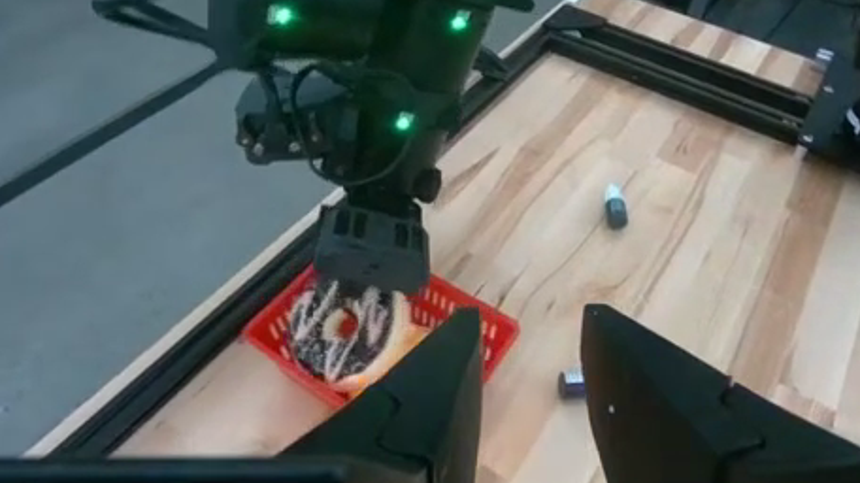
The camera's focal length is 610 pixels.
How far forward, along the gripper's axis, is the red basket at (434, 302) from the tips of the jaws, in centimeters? About 30.1 cm
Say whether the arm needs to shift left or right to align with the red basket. Left
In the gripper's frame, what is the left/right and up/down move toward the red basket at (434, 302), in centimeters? Left by 4.6 cm, down by 15.1 cm
